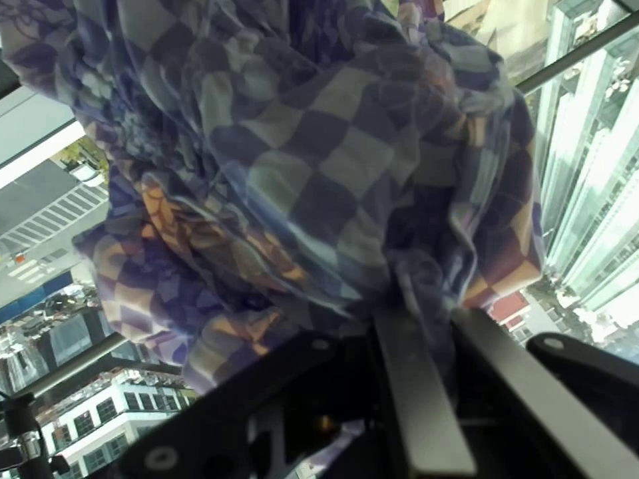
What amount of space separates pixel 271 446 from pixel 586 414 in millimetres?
59

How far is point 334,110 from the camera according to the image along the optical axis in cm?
12.6

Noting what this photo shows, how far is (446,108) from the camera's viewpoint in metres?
0.128

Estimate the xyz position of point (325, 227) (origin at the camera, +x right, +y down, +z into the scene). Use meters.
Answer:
(0.001, -0.003, 0.122)

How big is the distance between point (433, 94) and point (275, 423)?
0.291 feet

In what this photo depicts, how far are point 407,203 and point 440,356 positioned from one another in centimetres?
4.0

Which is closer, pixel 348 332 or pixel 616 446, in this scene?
pixel 616 446

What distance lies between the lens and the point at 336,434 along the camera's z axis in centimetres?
12.0

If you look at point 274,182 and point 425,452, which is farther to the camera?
point 274,182

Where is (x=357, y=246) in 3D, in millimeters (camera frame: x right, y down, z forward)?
(9, 2, 122)

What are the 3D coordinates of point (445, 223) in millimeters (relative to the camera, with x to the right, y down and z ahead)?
(34, -4, 133)

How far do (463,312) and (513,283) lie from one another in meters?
0.024

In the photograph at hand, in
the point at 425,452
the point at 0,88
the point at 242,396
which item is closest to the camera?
the point at 425,452

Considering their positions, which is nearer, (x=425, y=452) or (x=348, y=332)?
(x=425, y=452)

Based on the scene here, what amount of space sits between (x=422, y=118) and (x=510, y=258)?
0.049 meters

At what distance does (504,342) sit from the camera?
11.4cm

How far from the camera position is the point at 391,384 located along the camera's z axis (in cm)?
9.6

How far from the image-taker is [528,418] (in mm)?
89

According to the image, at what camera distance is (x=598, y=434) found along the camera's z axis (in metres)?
0.081

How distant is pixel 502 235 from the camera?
5.53 inches

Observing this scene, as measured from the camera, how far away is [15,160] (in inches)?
71.98

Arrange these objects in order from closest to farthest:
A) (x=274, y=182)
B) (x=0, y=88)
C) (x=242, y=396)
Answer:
(x=242, y=396), (x=274, y=182), (x=0, y=88)

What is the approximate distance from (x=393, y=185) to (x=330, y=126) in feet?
0.073
